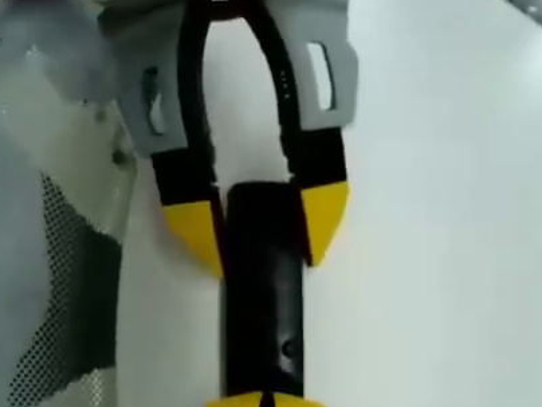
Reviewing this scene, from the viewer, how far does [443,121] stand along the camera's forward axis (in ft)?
0.63

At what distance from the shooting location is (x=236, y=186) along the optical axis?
5.99 inches

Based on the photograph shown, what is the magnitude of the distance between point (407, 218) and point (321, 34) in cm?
11.7

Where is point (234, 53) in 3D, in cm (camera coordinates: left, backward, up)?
(3.0, -21.8, 13.0)

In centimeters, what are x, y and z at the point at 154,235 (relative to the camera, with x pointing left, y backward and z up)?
(6.7, -15.5, -1.7)

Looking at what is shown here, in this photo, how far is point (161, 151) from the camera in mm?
106

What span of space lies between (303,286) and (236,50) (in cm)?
19.8

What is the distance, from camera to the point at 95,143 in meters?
0.95

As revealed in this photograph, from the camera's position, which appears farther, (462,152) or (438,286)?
(462,152)

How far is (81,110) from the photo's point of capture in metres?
0.84

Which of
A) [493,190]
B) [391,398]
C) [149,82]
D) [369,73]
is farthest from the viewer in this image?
[369,73]

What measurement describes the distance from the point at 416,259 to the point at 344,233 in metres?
0.05

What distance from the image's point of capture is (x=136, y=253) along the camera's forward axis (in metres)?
0.15

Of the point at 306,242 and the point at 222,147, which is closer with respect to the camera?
the point at 306,242

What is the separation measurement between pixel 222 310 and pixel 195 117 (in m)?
0.10

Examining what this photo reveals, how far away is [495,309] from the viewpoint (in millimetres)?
136

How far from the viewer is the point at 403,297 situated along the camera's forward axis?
14.2cm

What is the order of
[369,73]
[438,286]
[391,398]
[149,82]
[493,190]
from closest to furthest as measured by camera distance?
[149,82] → [391,398] → [438,286] → [493,190] → [369,73]

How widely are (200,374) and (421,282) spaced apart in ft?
0.44

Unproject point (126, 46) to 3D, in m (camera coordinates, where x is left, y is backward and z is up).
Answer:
(0.052, -0.085, 0.062)

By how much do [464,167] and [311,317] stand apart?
0.16 m

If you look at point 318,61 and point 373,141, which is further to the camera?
point 318,61

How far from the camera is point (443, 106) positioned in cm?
19.8
